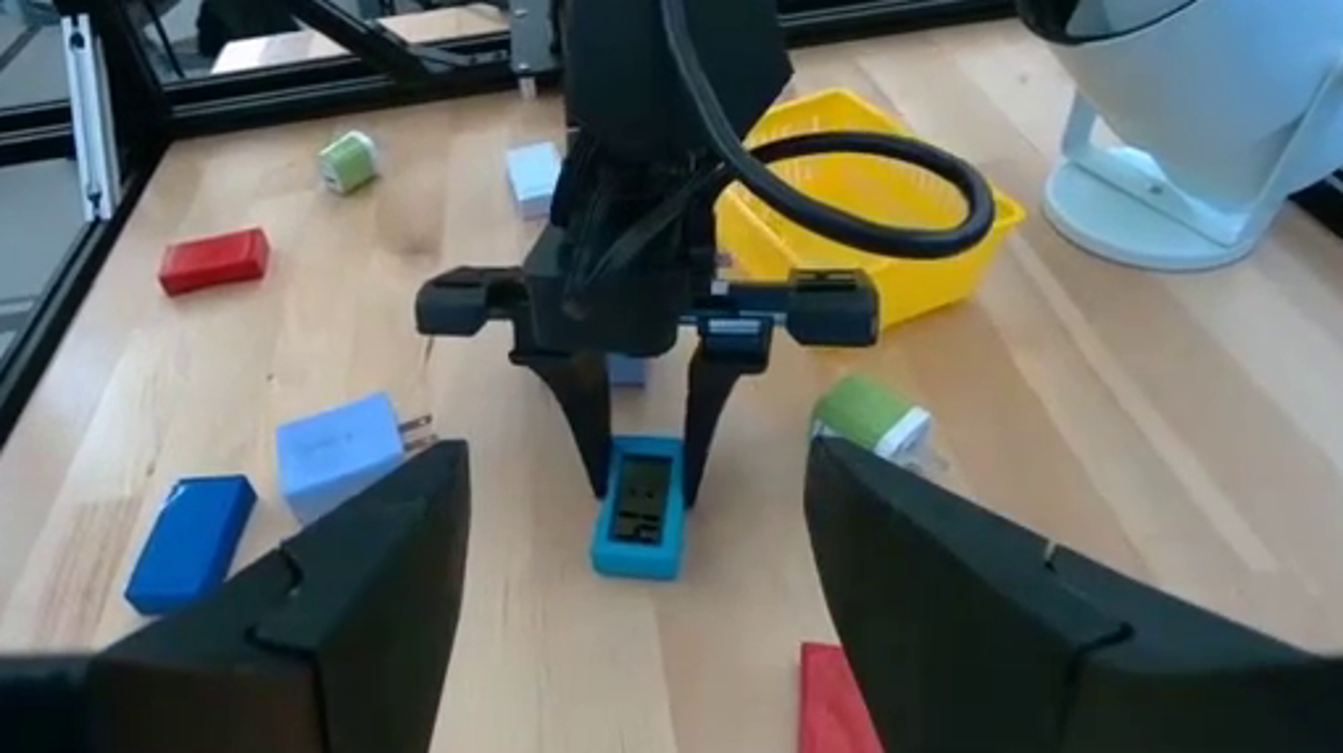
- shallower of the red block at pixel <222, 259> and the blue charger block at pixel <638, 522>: The blue charger block
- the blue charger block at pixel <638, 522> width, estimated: 1.3 inches
